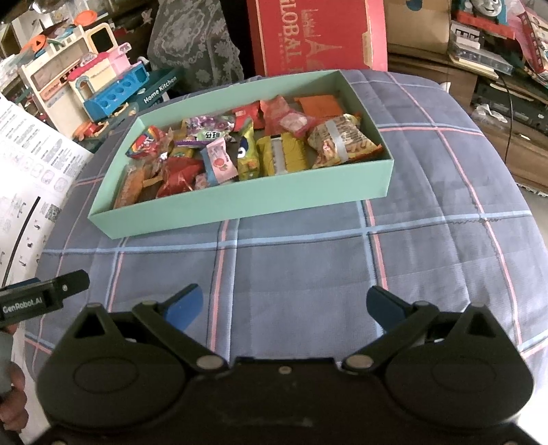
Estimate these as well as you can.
Operator: Of the green box at 240,202 and the snacks at 247,147, which is a longer way from the camera?
Robot: the snacks
Operator: Is the camera closer to the spot at pixel 393,307 than to the spot at pixel 196,182?
Robot: yes
Operator: Tell me the distance from the viewpoint to the spot at pixel 373,98. In cm, please.
Robot: 39.7 centimetres
Operator: Order the spot at pixel 158,201 and the spot at pixel 153,157 by distance to the camera: which is closest?
Robot: the spot at pixel 158,201
Operator: If you measured straight from the snacks at 247,147 to the spot at pixel 393,307 with a ruler, what would you get? In cm, please.
Robot: 28.2 centimetres
Operator: What's the depth of the spot at pixel 144,215 in this frame? In cm, please.
Robot: 27.4 centimetres
